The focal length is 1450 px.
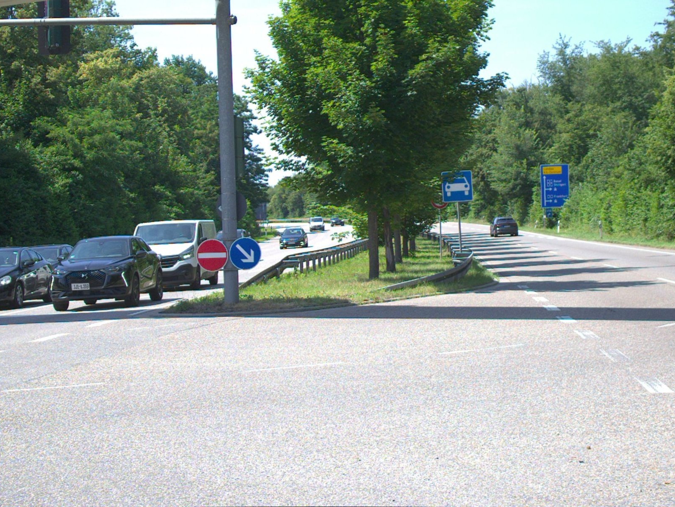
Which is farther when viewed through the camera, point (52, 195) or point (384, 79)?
point (52, 195)

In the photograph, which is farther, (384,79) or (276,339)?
(384,79)

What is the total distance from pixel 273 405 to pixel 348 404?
2.14 feet

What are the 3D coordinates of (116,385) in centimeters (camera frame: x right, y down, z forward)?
(-217, 128, 1415)

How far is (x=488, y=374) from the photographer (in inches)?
579

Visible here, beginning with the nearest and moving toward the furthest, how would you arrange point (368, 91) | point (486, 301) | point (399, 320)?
point (399, 320) < point (486, 301) < point (368, 91)

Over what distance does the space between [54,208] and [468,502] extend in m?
67.7

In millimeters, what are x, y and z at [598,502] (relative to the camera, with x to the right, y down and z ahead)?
(1454, 1375, 8084)

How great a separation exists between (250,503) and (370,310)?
17.6 m

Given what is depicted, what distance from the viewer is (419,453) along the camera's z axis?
384 inches

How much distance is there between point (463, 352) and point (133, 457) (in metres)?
8.14

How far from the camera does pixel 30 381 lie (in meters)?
14.8

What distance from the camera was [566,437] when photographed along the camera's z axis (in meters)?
10.4

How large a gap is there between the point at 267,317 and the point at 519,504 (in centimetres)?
1649

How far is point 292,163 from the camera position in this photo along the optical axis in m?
33.9

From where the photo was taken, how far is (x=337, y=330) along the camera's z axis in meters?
21.0

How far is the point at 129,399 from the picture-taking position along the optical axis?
42.8 ft

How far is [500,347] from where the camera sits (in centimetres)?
1793

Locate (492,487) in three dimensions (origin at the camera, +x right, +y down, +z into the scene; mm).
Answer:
(915, 1367, 8545)

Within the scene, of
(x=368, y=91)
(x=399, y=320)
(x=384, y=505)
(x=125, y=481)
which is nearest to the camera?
(x=384, y=505)

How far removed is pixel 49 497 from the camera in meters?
8.41

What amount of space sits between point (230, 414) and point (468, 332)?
349 inches

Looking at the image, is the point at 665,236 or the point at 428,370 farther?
the point at 665,236
